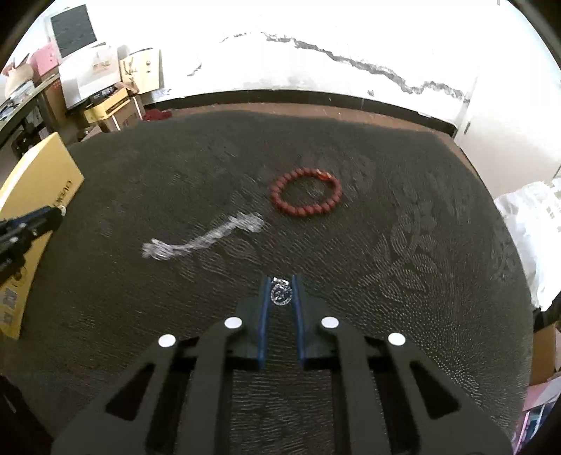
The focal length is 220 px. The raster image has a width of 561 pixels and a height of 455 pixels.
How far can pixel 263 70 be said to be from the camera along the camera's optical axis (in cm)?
111.1

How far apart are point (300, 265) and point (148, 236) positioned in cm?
14.7

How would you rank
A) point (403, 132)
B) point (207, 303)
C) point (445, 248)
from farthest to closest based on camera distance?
point (403, 132) → point (445, 248) → point (207, 303)

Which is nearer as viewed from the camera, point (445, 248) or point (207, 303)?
point (207, 303)

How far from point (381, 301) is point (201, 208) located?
0.592ft

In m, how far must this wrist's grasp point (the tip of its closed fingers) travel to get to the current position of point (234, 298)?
0.04

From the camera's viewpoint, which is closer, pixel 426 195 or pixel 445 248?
pixel 445 248

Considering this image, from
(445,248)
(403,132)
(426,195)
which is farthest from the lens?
(403,132)

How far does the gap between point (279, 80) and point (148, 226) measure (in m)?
1.39

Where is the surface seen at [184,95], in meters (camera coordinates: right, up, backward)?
(-0.727, 1.010, -1.259)

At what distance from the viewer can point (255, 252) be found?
172 millimetres

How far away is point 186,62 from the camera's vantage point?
1.04 m

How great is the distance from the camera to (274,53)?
100.5 cm

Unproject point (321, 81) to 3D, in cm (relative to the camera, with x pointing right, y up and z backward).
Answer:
(26.0, 96.8, -113.5)

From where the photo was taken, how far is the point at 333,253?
0.17 meters

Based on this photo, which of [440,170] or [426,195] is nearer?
[426,195]

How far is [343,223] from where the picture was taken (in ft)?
0.61

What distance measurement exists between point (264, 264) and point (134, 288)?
0.12 meters

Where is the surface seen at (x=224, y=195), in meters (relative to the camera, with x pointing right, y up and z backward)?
(-0.056, 0.034, -0.207)

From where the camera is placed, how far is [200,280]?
15.8 cm

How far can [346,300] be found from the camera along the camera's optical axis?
14.9 centimetres

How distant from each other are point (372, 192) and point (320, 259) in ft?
0.32

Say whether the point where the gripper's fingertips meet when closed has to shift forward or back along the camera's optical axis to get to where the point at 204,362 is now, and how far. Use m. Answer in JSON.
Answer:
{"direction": "back", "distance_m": 0.073}

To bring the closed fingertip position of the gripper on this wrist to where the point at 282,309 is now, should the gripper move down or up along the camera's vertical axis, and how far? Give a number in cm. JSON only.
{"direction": "down", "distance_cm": 2.0}

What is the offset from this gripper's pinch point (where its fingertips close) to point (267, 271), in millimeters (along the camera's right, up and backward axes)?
(-12, 5, -34)

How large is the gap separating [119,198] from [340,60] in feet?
4.62

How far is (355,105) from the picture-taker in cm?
122.9
